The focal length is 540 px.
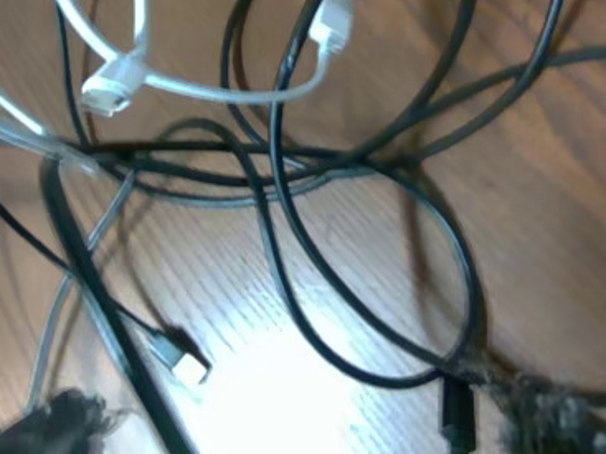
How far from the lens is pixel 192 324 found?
272mm

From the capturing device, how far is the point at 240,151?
27.0cm

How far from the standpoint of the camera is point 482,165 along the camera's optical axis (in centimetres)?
22.4

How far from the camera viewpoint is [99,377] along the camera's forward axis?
29.2 centimetres

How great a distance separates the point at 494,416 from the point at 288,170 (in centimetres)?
14.0

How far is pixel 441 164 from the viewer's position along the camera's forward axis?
0.230 m

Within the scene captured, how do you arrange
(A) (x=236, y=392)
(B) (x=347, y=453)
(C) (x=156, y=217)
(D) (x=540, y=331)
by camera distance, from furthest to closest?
1. (C) (x=156, y=217)
2. (A) (x=236, y=392)
3. (B) (x=347, y=453)
4. (D) (x=540, y=331)

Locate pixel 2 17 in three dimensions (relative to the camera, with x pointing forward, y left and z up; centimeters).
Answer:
(35.6, 20.2, 14.1)

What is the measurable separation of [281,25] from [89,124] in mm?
130

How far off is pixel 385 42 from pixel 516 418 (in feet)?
0.635

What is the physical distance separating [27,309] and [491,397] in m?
0.267

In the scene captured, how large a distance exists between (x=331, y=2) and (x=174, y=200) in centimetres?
12.6

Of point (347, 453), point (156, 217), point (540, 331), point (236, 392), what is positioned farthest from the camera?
point (156, 217)

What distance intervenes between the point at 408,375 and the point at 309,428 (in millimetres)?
53

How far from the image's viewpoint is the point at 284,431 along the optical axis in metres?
0.246

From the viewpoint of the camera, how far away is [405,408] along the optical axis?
0.225m

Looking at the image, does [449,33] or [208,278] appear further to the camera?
[208,278]

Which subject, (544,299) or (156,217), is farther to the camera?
(156,217)

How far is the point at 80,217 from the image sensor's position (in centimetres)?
31.0

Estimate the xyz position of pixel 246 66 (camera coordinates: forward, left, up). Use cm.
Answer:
(27.4, 2.9, 8.1)

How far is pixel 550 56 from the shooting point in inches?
8.56

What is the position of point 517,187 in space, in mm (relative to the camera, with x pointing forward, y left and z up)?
(217, -86, 16)

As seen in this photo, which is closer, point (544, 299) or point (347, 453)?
point (544, 299)
